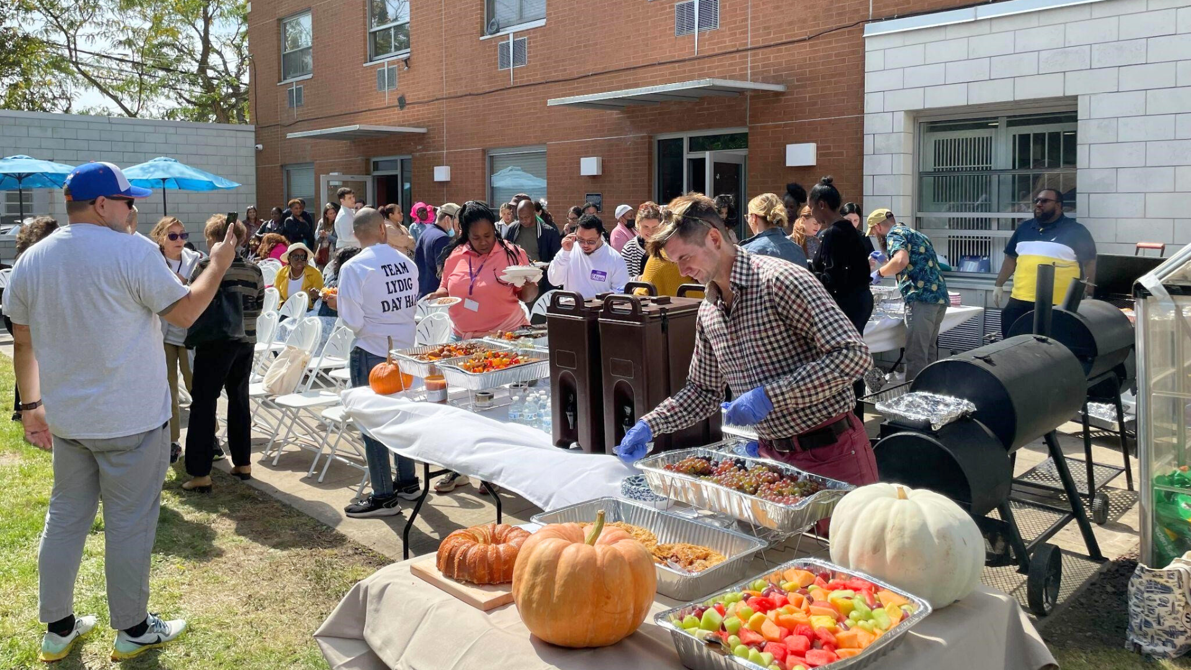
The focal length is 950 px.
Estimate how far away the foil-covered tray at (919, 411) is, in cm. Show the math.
Endpoints: (880, 400), (969, 414)
True size ≈ 35.4 cm
Size in pixels = √((969 − 880)² + (414 − 400)²) = 90 px
Depth = focal length × true size / size in pixels = 950 × 35.4 / 90 = 373.7 cm
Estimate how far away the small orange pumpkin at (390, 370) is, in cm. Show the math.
Endpoints: (389, 335), (389, 394)
True size ≈ 29.9 cm
Size in pixels = 394 − 335 = 59 px
Depth = focal length × true size / size in pixels = 950 × 29.9 / 59 = 481.4 cm
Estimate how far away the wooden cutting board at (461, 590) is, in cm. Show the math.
Endpoints: (411, 563), (510, 603)
True size ≈ 28.6 cm
Size in pixels = √((510 − 411)² + (603 − 563)²) = 107 px
Depth = focal length × true size / size in pixels = 950 × 28.6 / 107 = 253.9 cm
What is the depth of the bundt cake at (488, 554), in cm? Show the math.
Endpoints: (436, 552), (518, 552)
True size ≈ 22.4 cm
Size in pixels = 518 − 436 = 82 px
Depth = focal length × true size / size in pixels = 950 × 22.4 / 82 = 259.5 cm
